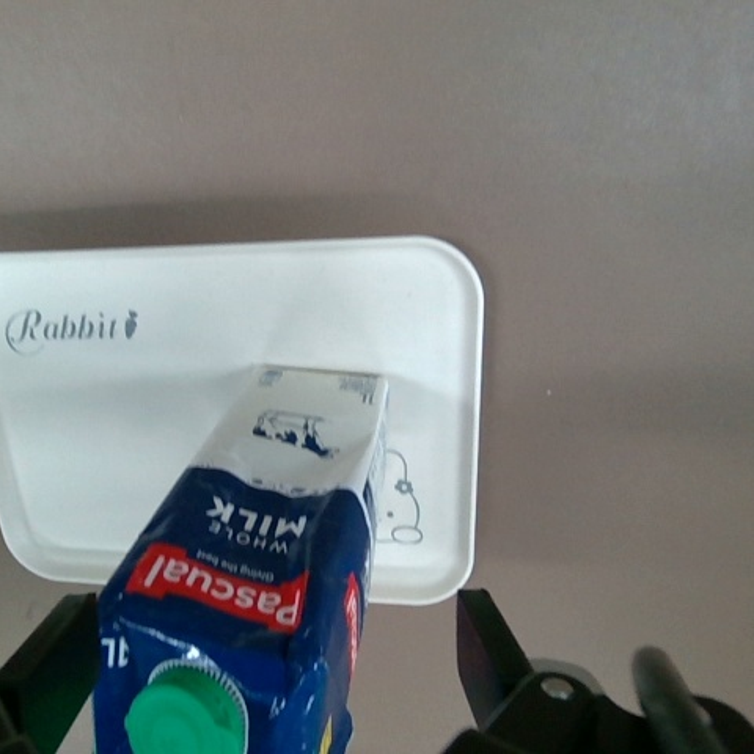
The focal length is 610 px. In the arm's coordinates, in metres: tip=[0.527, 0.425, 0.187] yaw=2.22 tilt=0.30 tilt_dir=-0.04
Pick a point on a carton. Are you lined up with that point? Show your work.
Carton: pixel (259, 566)
Where the gripper would land: (335, 441)
Offset right in the image ≈ -0.012 m
Offset up in the image ≈ -0.010 m
Image right, in the arm's axes = (cos(yaw), sin(yaw)) = (cos(2.22), sin(2.22)) = (-0.605, 0.797)
Image up, in the arm's axes = (-sin(yaw), cos(yaw)) = (-0.797, -0.605)
Move = offset right * image right + offset up * image up = -0.012 * (-0.605, 0.797) + (-0.010) * (-0.797, -0.605) = (0.015, -0.004) m
New position = tip + move = (0.527, 0.425) + (0.015, -0.004) = (0.542, 0.421) m
Distance to move = sqrt(0.015^2 + (-0.004)^2) = 0.016 m
Lined up (within 0.02 m)? 0.016 < 0.02, so yes
